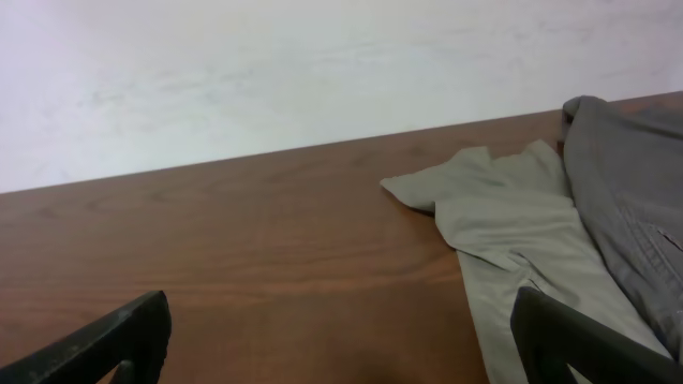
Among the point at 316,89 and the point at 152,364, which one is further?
the point at 316,89

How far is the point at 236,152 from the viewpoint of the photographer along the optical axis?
24.45 inches

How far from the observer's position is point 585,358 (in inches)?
2.73

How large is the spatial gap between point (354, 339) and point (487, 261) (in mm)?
139

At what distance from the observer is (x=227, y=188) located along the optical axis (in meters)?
0.531

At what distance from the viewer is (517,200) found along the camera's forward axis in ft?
1.140

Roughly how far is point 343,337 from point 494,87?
1.580 feet

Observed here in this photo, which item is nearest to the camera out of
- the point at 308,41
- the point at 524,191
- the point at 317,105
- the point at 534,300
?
the point at 534,300

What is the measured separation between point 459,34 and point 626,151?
10.96 inches

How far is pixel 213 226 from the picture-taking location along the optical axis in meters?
0.445

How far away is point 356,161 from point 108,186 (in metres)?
0.447

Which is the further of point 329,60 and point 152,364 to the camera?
point 329,60

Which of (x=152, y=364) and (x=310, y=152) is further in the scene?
(x=310, y=152)

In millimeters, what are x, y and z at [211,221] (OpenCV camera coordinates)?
(-172, 39, 459)

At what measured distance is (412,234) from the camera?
1.227 feet

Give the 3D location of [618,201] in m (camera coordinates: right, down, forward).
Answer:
(0.250, 0.008, 0.314)

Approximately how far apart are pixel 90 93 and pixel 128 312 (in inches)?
25.01

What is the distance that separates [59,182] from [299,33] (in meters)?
0.534

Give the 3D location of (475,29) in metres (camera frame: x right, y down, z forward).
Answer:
(0.204, -0.247, 0.527)

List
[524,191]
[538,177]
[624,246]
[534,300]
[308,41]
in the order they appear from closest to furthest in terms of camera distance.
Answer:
1. [534,300]
2. [624,246]
3. [524,191]
4. [538,177]
5. [308,41]

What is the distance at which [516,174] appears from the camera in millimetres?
407

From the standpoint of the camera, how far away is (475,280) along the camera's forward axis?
0.304 m

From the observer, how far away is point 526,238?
317mm
